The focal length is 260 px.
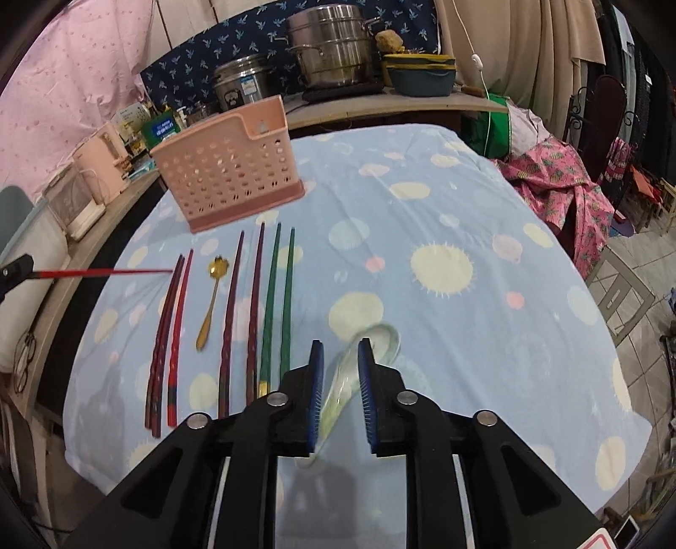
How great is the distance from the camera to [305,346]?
208mm

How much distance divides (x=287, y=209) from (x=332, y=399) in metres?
0.255

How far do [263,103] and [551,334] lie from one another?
428 mm

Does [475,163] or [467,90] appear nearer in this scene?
[475,163]

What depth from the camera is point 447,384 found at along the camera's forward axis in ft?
0.552

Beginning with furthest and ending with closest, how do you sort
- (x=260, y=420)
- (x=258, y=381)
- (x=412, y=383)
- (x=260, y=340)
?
(x=260, y=340)
(x=258, y=381)
(x=412, y=383)
(x=260, y=420)

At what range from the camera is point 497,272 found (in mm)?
219

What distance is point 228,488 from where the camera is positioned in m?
0.041

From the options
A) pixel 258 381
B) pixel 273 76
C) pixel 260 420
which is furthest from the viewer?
pixel 273 76

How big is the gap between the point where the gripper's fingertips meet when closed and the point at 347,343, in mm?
76

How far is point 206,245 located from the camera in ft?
1.064

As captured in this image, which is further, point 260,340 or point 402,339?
point 260,340

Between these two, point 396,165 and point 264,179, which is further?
point 396,165

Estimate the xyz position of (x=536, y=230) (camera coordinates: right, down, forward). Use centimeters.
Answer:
(23.8, -6.4, 24.7)

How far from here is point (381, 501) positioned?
12.3cm

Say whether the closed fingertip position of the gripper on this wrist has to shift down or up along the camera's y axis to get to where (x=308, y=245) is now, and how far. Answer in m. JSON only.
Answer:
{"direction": "up", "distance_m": 0.079}

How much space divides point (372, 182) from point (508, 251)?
208 mm

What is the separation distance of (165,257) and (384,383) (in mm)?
377

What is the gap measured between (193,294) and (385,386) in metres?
0.263

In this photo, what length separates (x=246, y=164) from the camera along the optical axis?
0.973ft

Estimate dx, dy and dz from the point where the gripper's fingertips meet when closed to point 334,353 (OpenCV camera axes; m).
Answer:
(-0.005, 0.018, 0.071)

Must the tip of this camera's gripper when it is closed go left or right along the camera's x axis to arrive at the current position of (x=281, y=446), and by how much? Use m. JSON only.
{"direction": "left", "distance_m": 0.018}

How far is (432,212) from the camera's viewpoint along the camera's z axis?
28.7 cm

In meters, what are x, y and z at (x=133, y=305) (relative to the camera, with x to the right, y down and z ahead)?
(-0.288, 0.030, 0.281)

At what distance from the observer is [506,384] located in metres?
0.156

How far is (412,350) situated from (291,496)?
0.463 feet

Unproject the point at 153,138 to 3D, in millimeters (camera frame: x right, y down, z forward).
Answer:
(-603, -469, 587)
